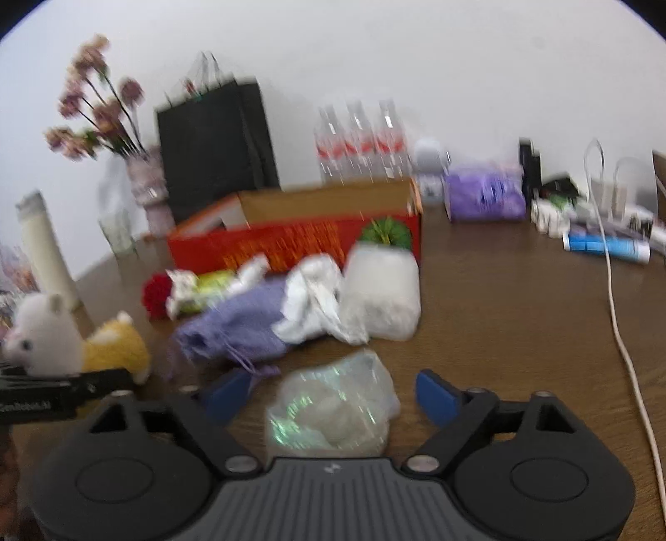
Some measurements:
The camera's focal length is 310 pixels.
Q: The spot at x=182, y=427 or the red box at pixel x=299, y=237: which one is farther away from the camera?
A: the red box at pixel x=299, y=237
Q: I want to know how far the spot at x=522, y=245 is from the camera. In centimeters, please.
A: 36.0 cm
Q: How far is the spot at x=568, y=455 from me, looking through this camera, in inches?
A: 1.9 in
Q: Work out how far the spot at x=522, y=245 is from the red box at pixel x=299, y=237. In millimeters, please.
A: 296 mm
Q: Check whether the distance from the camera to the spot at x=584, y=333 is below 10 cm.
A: no
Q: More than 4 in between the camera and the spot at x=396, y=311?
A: yes
